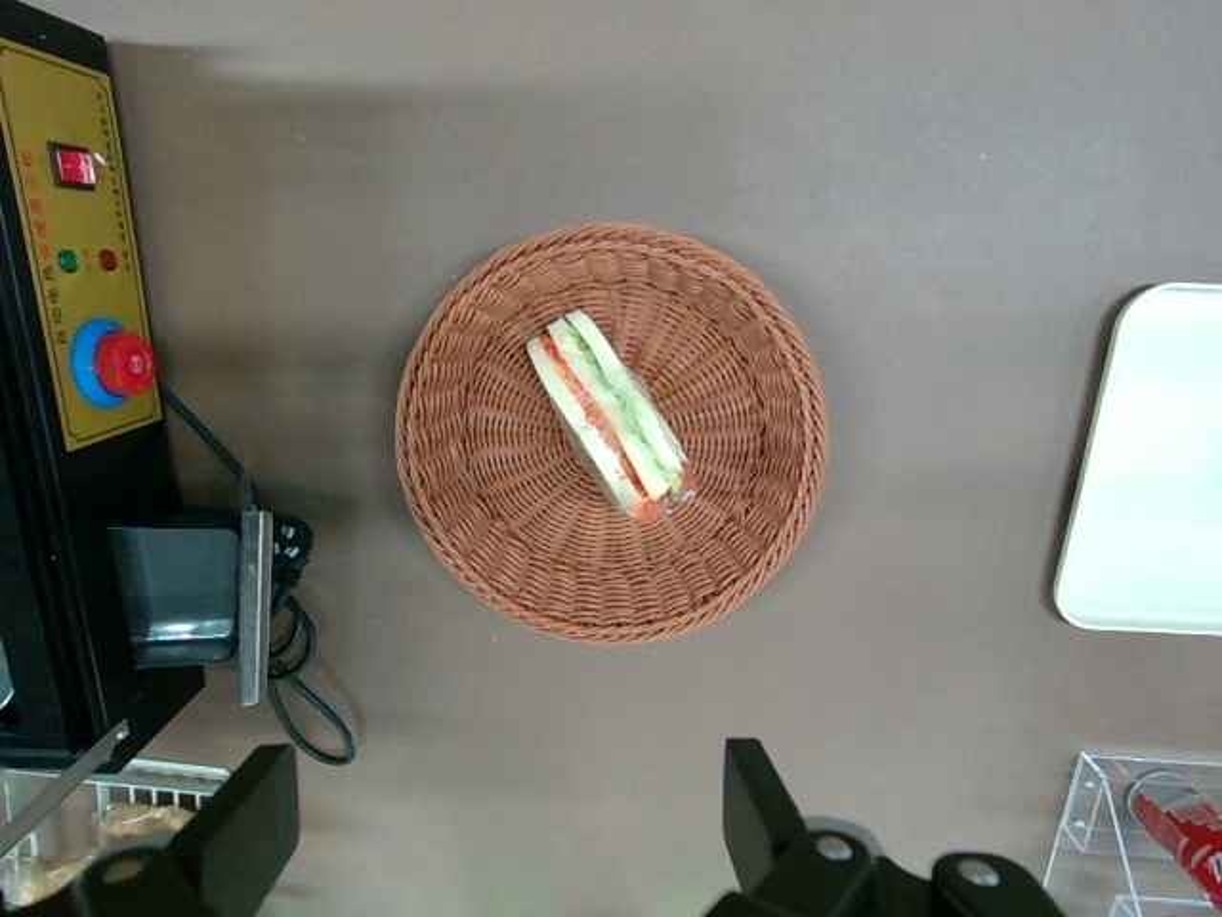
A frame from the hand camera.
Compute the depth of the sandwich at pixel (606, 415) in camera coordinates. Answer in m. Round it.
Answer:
0.46 m
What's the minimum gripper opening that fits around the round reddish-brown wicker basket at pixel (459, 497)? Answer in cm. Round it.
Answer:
29 cm
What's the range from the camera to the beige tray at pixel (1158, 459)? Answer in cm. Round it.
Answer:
55 cm
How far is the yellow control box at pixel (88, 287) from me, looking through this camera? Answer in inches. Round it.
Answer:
19 in
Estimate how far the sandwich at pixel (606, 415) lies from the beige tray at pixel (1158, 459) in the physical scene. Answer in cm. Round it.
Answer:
42 cm
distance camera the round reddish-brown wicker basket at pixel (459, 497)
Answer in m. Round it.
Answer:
0.55 m
